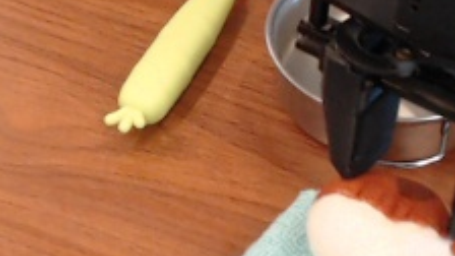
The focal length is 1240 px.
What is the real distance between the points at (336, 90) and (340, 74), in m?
0.007
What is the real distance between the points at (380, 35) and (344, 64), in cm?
1.6
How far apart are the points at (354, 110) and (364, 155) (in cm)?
2.6
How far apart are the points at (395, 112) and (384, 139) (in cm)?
1.0
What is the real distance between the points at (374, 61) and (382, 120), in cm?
3.2
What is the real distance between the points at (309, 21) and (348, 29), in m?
0.018
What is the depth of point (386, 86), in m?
0.384
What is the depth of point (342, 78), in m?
0.381
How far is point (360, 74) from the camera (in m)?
0.375
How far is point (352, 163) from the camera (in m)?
0.401
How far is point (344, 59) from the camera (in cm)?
37.7
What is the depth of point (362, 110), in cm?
38.8
